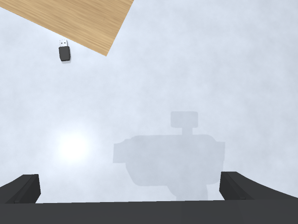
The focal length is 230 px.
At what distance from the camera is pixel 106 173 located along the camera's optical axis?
378 millimetres

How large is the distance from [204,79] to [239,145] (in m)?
0.13

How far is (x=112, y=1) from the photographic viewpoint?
0.41m

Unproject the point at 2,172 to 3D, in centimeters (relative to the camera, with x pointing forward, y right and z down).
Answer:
(35.7, -23.4, 9.7)

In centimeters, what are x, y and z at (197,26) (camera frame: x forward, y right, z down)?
(42.5, 8.8, -15.4)

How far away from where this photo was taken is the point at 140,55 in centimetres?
40.6

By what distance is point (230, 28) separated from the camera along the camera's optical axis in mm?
433

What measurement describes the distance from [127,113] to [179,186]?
0.488 ft

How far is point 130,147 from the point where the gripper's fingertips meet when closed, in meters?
0.27

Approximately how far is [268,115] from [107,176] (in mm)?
299

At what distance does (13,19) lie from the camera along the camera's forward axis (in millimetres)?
383

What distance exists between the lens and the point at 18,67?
376mm

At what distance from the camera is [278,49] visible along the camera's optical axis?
0.44m

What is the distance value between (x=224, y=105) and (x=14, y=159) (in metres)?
0.36

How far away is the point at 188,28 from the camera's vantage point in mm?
423

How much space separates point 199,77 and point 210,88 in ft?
0.09

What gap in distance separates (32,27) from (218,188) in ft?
1.37

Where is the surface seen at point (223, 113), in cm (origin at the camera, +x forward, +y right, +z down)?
(41.5, 13.0, 0.2)

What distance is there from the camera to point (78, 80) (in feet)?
1.27
